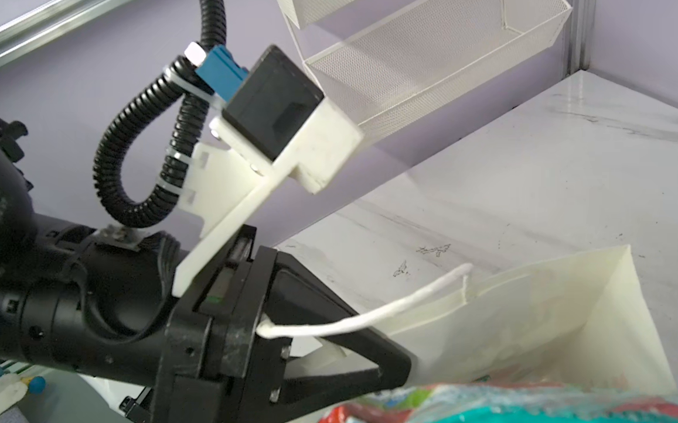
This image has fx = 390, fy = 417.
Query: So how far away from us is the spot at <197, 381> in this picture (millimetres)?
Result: 135 millimetres
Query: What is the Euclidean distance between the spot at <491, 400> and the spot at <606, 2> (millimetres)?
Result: 785 millimetres
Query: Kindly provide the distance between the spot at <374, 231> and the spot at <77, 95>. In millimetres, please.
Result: 431 millimetres
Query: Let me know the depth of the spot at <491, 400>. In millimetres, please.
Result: 82 millimetres
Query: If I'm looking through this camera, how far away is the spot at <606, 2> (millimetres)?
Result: 647 millimetres
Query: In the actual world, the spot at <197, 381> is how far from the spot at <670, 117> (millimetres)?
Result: 704 millimetres
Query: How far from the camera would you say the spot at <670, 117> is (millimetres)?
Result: 562 millimetres
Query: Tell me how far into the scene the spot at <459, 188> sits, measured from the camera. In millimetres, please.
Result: 620 millimetres
